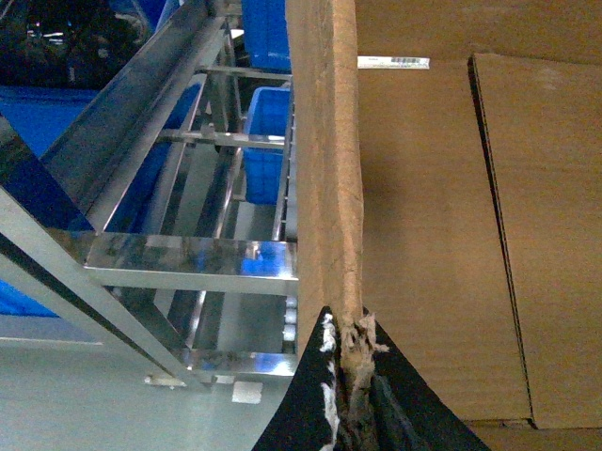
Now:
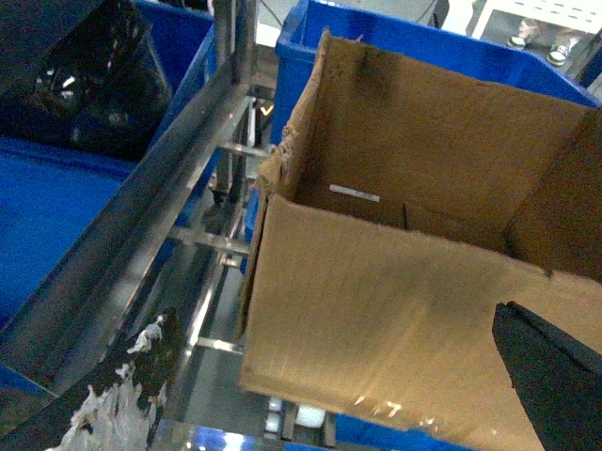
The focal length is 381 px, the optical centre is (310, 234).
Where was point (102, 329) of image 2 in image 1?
[114, 187]
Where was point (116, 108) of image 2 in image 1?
[101, 45]
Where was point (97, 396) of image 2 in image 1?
on the gripper
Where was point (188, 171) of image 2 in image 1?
[173, 83]
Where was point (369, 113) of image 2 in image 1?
out of view
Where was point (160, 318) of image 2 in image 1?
on the gripper
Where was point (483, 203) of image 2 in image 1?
hidden
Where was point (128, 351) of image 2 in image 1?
on the gripper
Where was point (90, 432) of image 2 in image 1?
on the gripper
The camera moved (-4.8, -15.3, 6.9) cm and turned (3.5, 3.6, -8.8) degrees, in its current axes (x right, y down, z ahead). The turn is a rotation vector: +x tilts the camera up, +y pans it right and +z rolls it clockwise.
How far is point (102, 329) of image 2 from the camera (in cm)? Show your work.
In image 1: (114, 187)
Lens distortion: small
Corrected for the turn = (114, 187) rotated by (-3.5, -3.6, 8.8) degrees = (93, 177)
Shift in y = 177 − 329 = -152 px
Pixels from centre = 177 − 234 = -57 px
Depth = (focal length × move down − pixels from centre × move ahead) / shift = (381 × (-15.3) − (-57) × 6.9) / (-152) = (-5829.3 − (-393.3)) / (-152) = -5436 / (-152) = 35.8 cm
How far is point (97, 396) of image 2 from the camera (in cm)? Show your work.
In image 1: it moves with the camera, so can't triangulate
Depth ≈ 6.8 cm
